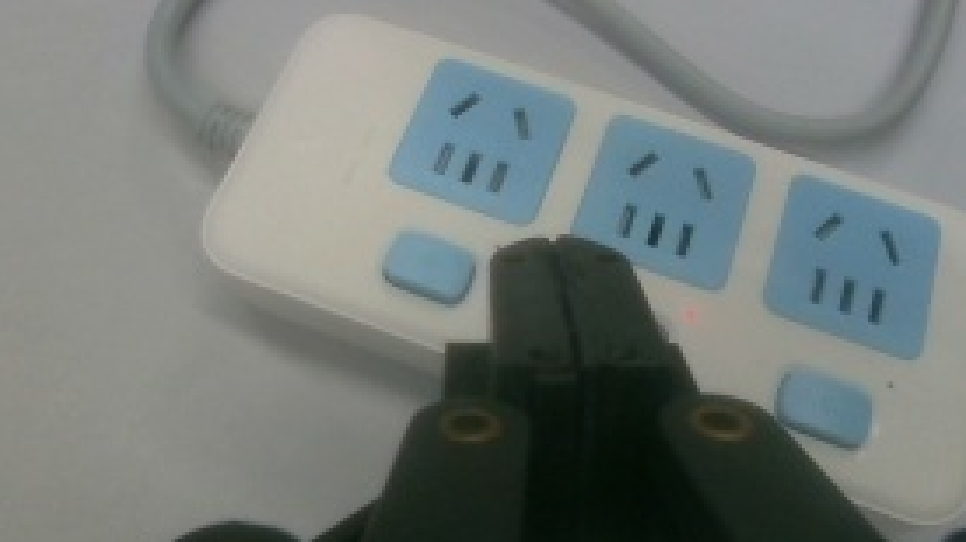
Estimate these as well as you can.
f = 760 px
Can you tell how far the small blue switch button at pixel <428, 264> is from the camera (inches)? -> 6.2
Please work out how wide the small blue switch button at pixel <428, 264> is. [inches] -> 0.7
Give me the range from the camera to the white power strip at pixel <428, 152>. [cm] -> 16.7
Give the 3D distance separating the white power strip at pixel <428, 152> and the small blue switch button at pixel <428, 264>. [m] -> 0.026
